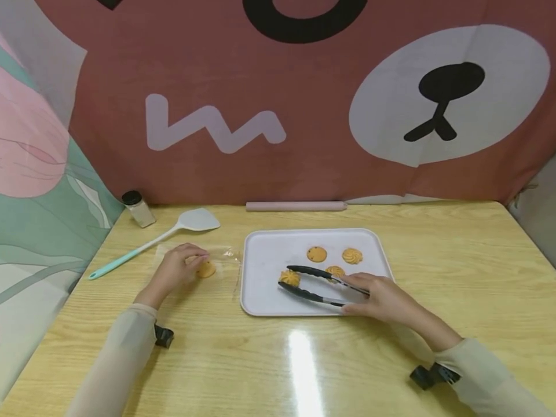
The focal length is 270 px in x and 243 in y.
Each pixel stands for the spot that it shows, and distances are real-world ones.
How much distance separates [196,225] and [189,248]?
14.6cm

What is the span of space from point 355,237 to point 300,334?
267mm

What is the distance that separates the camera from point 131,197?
0.63m

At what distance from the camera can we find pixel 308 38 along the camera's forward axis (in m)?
0.45

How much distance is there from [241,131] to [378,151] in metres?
0.30

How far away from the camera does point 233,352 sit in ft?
1.55

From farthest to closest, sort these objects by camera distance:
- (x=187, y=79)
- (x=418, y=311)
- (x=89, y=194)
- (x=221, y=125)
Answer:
1. (x=89, y=194)
2. (x=221, y=125)
3. (x=187, y=79)
4. (x=418, y=311)

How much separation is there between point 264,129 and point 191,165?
7.77 inches

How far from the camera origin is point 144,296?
17.62 inches

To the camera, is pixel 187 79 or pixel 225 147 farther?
pixel 225 147

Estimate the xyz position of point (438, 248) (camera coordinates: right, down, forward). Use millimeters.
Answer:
(356, 99, 632)

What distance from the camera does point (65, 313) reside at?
0.53 meters

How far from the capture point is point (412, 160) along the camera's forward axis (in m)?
0.62

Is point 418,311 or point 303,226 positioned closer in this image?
point 418,311

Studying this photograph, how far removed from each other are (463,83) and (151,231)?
2.409 ft

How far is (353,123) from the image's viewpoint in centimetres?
56.6

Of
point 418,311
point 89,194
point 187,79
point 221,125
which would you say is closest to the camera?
point 418,311

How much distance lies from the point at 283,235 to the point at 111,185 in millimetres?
455

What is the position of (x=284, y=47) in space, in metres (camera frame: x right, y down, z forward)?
(0.011, -0.314, 0.482)

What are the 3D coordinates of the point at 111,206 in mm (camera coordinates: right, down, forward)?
(-434, -6, 691)

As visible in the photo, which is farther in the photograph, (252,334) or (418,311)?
(252,334)

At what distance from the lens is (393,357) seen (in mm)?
464

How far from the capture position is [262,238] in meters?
0.64
